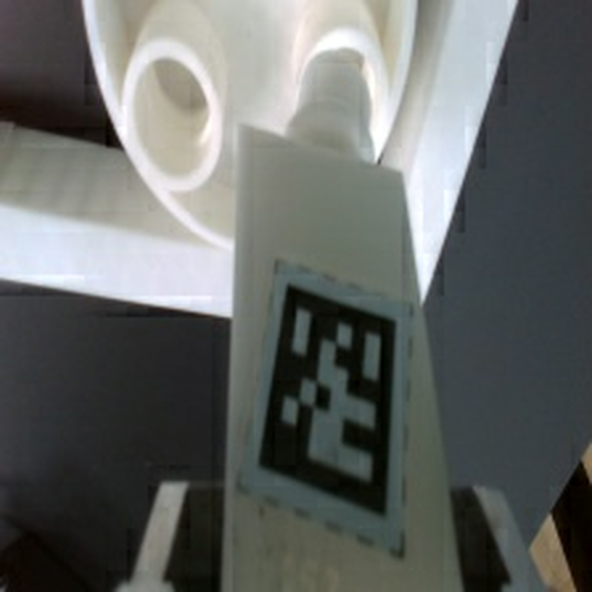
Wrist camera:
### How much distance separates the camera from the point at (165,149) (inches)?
6

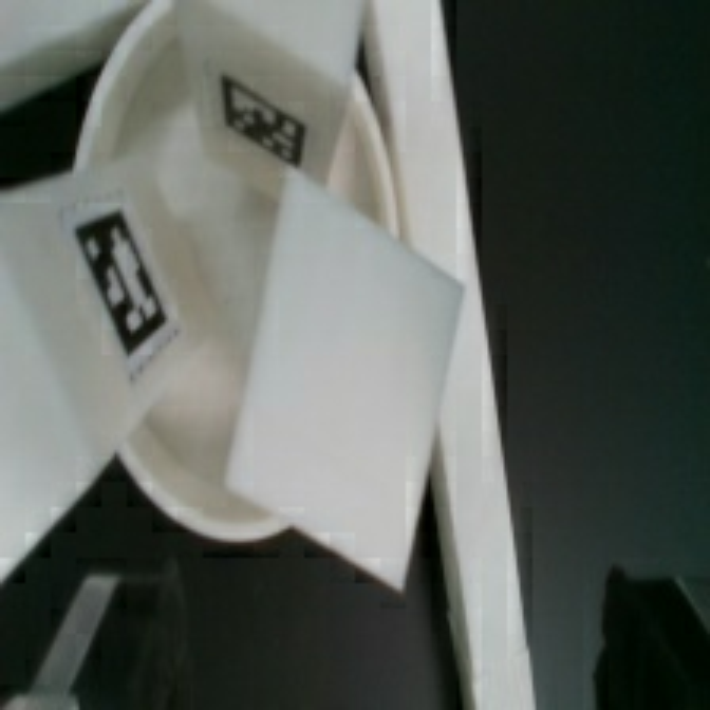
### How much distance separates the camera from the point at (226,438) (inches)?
7

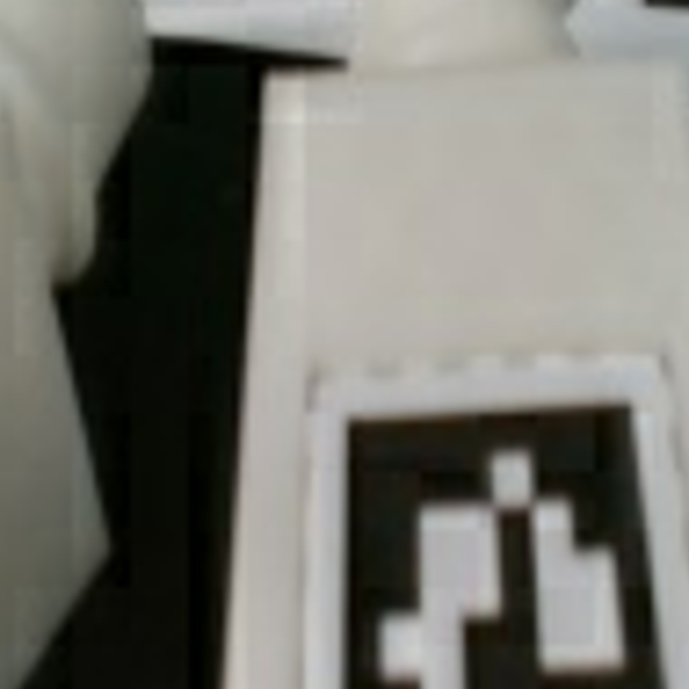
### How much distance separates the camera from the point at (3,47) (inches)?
5

